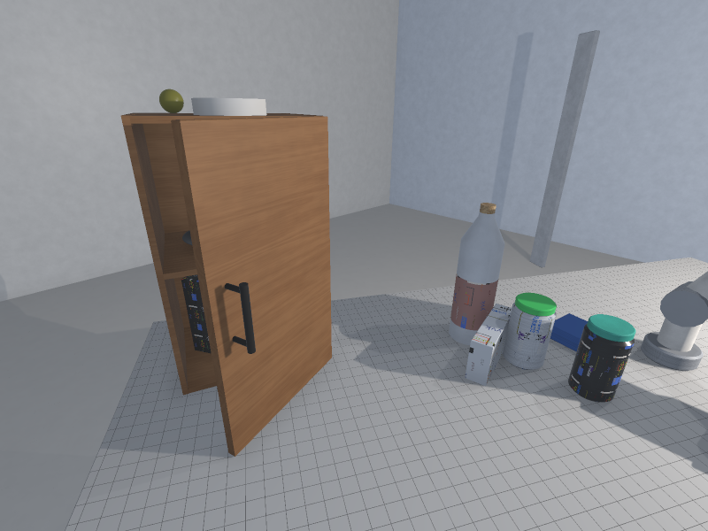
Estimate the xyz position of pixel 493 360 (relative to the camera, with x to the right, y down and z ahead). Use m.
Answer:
(0.269, 0.183, 0.709)

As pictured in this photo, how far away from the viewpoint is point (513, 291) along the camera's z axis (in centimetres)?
107.1

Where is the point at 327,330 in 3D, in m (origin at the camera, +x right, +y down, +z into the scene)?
(-0.054, 0.129, 0.731)

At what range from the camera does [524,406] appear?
2.155 feet

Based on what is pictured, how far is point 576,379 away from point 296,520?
540mm

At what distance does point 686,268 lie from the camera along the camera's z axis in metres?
1.241

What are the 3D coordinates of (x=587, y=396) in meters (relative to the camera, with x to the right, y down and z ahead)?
(0.423, 0.237, 0.667)

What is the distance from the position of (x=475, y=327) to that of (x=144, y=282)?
7.734 ft

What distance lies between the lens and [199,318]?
74.2cm

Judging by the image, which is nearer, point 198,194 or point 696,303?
point 198,194

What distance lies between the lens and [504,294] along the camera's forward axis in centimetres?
105.5

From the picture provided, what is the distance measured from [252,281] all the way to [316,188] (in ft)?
0.625

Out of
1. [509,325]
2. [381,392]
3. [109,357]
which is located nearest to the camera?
[381,392]

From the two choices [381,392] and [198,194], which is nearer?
[198,194]

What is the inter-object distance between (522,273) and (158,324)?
245.4cm

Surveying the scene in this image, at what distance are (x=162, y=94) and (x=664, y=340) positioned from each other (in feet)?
3.582

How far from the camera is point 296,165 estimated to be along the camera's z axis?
54.2 centimetres

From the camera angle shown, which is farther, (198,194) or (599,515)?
(599,515)

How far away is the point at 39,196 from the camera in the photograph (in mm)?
2201

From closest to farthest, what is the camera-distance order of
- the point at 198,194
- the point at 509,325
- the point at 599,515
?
the point at 198,194, the point at 599,515, the point at 509,325

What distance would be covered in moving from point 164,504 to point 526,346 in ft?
2.156

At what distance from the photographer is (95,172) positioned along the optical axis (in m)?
2.360

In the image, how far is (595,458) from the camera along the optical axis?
56.0 centimetres
